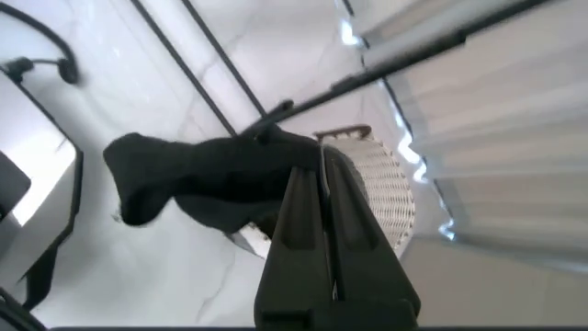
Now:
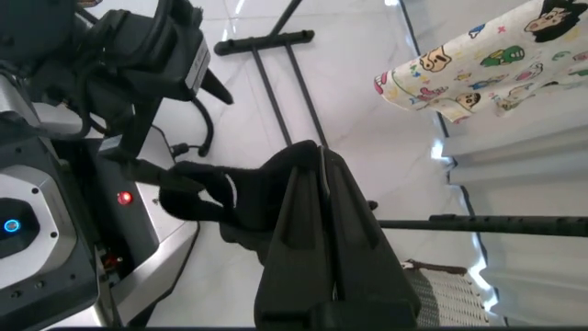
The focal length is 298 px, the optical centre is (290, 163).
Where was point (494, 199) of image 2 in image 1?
[408, 71]
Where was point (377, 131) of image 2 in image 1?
[276, 23]
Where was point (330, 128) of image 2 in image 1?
[219, 28]
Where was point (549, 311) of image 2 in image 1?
[467, 161]
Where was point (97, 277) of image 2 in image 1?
out of view
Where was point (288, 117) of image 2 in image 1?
[166, 23]
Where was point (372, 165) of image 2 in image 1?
[279, 62]
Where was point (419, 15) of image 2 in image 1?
out of view
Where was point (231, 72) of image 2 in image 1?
out of view
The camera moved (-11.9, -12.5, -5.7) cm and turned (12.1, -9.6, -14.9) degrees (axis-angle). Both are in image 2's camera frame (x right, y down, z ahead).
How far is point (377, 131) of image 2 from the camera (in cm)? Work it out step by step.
Same point in image 1: (276, 23)
Lens distortion: small
Without the rotation = (276, 23) rotated by (-12.1, 9.6, 14.9) degrees = (352, 99)
Shift in y = 99 − 131 = -32 px
Pixels from centre = 99 − 163 = -64 px
Depth = (focal length × move down − pixels from centre × move ahead) / shift = (298 × (-12.5) − (-64) × (-5.7)) / (-32) = (-3725 − 364.8) / (-32) = -4089.8 / (-32) = 127.8 cm
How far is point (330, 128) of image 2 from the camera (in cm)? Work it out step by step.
Same point in image 1: (219, 28)
Lens distortion: small
Without the rotation = (219, 28) rotated by (-12.1, 9.6, 14.9) degrees = (299, 93)
Shift in y = 93 − 128 = -35 px
Pixels from centre = 93 − 163 = -70 px
Depth = (focal length × move down − pixels from centre × move ahead) / shift = (298 × (-12.5) − (-70) × (-5.7)) / (-35) = (-3725 − 399) / (-35) = -4124 / (-35) = 117.8 cm
